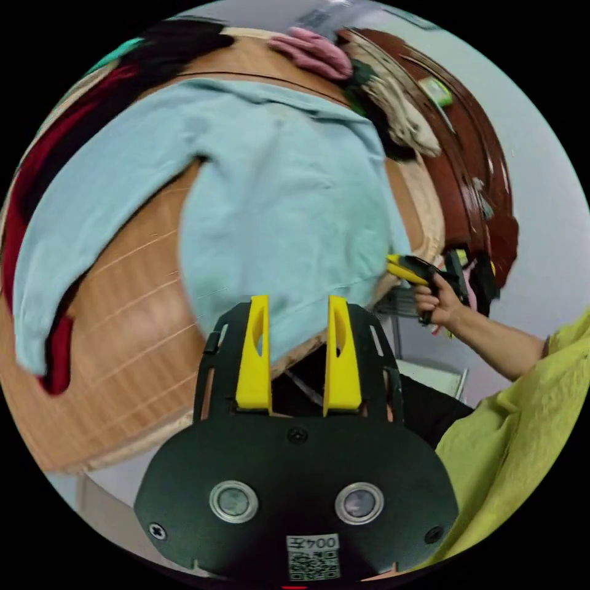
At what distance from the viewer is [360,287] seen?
49.4cm

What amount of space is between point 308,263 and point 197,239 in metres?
0.243

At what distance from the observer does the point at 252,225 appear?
0.334 meters

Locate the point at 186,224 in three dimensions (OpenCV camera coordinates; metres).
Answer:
(-0.203, -0.141, 0.263)

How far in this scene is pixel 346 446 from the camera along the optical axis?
0.042 metres

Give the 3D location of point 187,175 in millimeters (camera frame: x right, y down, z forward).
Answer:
(-218, -249, 250)

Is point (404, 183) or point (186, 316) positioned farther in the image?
point (404, 183)

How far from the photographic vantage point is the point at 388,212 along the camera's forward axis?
0.538 meters

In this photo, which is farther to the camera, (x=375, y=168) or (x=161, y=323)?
(x=375, y=168)

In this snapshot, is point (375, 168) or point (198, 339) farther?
point (375, 168)

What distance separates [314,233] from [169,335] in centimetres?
38.6

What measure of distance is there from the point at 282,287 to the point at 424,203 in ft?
3.024

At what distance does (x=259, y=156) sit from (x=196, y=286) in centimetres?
30.8

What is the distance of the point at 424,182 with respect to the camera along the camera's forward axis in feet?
2.151

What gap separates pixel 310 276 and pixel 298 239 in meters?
0.090

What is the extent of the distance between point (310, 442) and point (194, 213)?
36.1 cm

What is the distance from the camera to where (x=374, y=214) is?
1.617 ft

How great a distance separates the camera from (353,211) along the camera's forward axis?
45.0 centimetres

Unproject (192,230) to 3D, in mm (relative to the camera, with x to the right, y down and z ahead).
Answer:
(-193, -129, 269)

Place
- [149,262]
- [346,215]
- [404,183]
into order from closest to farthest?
[149,262] < [346,215] < [404,183]

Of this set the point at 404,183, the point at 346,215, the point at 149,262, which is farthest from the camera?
the point at 404,183

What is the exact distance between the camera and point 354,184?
1.448ft

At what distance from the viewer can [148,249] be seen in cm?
24.7
